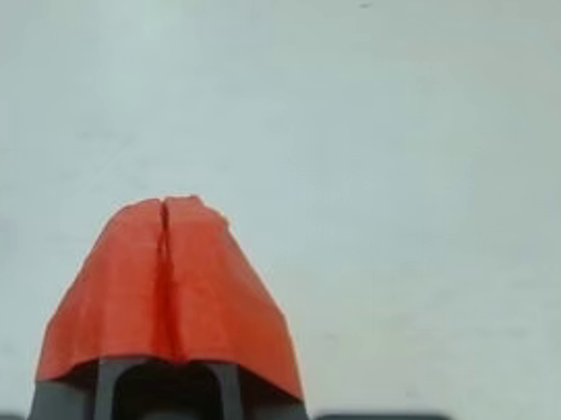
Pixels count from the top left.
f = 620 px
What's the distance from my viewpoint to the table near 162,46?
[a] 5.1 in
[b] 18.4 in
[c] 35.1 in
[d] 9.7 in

d

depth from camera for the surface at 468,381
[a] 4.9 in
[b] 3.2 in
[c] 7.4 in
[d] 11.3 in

a

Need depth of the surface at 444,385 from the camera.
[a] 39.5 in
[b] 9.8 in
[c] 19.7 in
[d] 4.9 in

d

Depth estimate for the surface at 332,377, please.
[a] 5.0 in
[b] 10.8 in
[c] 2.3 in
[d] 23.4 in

a

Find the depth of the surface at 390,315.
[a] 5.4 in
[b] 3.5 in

a

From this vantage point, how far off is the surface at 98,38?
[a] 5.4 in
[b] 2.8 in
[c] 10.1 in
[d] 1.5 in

c

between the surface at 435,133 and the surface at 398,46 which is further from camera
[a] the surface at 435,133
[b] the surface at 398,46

b

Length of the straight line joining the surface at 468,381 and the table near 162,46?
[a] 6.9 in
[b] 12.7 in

a

